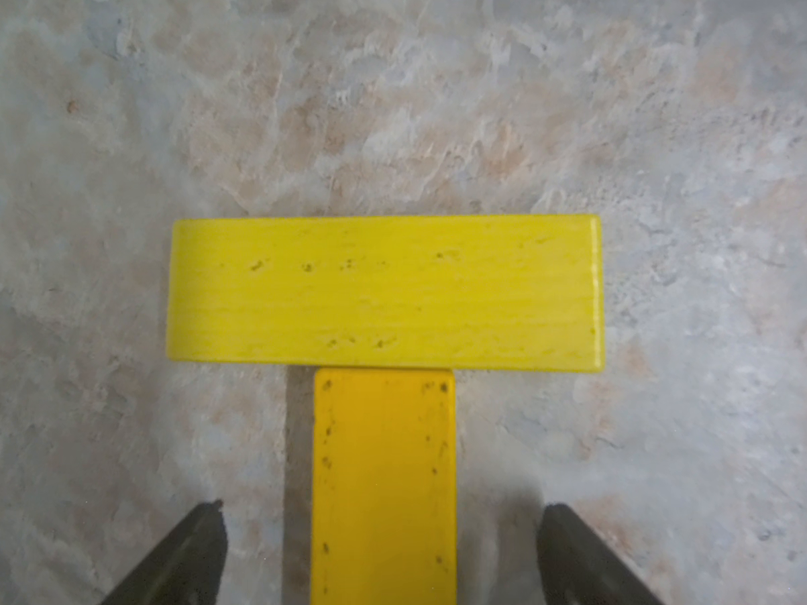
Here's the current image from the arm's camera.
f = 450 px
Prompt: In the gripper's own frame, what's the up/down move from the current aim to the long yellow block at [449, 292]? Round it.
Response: 4 cm up.

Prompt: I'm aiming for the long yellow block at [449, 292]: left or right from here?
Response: Right.

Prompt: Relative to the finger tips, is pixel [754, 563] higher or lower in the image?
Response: Lower.

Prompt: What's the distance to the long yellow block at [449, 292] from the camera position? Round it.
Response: 9 cm.

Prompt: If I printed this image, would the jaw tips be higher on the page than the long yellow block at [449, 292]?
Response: No.

